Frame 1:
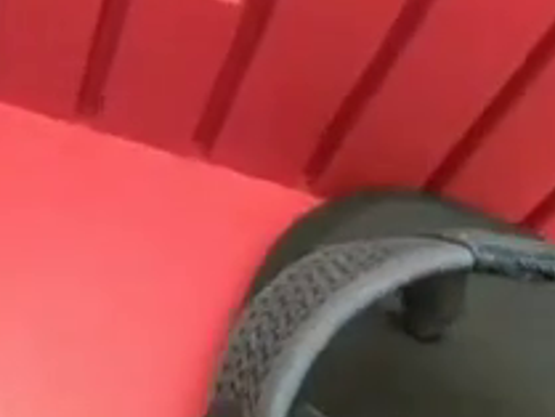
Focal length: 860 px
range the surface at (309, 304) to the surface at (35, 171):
0.12 metres
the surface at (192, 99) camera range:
0.22 metres
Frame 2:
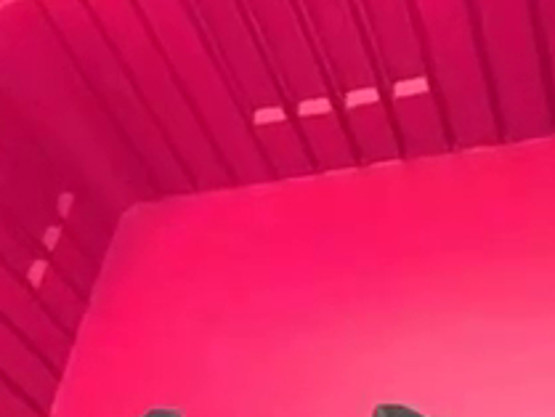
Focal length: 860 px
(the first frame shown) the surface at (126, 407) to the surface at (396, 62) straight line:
0.10 metres
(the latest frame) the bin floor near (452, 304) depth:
0.49 metres
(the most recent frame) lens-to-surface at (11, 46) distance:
0.54 metres
